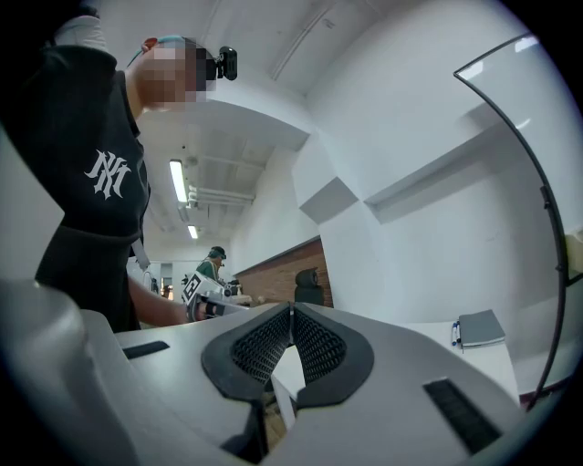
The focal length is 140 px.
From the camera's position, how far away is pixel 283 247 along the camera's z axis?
1.685 m

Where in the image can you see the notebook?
(484, 326)

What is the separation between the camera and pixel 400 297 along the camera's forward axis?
67.1 centimetres

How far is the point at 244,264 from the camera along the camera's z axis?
3.321 m

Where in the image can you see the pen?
(453,335)

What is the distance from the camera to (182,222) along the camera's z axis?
153.51 inches

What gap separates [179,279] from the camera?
4.010 m

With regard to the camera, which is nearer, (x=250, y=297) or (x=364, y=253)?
(x=364, y=253)

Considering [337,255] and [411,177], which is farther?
[337,255]

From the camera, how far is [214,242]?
5150 millimetres

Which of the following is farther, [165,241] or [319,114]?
[165,241]

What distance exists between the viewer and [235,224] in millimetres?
4427

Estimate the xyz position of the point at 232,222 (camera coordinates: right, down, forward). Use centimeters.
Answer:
(-190.3, -35.5, 423.1)

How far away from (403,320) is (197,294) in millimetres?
1047

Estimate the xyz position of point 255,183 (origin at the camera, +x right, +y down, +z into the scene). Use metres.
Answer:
(-0.777, -1.053, 2.809)

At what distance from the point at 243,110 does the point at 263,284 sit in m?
2.614

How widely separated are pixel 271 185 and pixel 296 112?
46.85 inches

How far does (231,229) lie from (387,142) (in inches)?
192.37

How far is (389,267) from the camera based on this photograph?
2.290ft
